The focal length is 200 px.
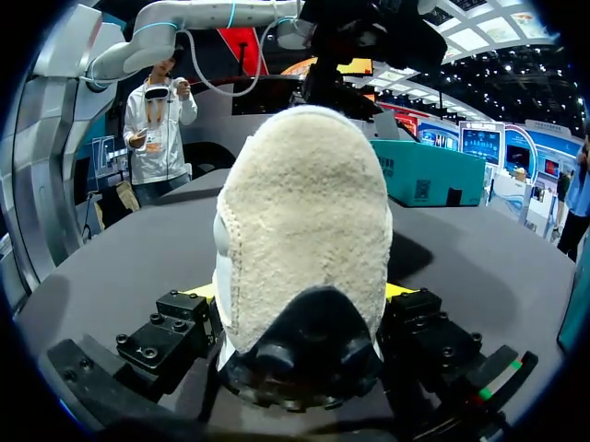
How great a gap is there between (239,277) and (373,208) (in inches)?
2.04

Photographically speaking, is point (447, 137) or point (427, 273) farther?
point (447, 137)

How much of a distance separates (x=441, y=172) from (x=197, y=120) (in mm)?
2808

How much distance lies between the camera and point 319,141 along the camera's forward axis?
62 mm

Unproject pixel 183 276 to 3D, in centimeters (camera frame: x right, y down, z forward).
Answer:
(-11.5, 6.5, 16.4)

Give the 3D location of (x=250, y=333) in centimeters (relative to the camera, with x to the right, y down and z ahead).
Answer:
(-1.7, 4.2, 5.7)

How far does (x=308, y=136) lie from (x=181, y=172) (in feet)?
4.19

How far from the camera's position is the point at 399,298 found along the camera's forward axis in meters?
0.07

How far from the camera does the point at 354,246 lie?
0.06m

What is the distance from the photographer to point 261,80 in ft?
7.20

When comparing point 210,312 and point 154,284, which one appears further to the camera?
point 154,284

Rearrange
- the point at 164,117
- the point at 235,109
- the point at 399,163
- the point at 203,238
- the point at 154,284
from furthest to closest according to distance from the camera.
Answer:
the point at 235,109, the point at 164,117, the point at 399,163, the point at 203,238, the point at 154,284

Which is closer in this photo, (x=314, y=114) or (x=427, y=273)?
(x=314, y=114)

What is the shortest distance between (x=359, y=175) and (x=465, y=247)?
10.59 inches

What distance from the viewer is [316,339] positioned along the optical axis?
0.05 metres

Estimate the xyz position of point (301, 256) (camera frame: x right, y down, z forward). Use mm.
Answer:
(1, 14, 60)

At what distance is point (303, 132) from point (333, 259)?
0.04m

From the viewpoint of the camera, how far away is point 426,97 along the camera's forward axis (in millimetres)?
4508

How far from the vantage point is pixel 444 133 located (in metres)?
4.76

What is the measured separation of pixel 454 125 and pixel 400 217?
23.863 feet

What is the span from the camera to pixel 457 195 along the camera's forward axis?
37.3cm

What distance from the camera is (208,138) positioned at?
91.13 inches

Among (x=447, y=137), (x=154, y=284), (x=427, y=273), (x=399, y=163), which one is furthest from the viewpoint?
(x=447, y=137)
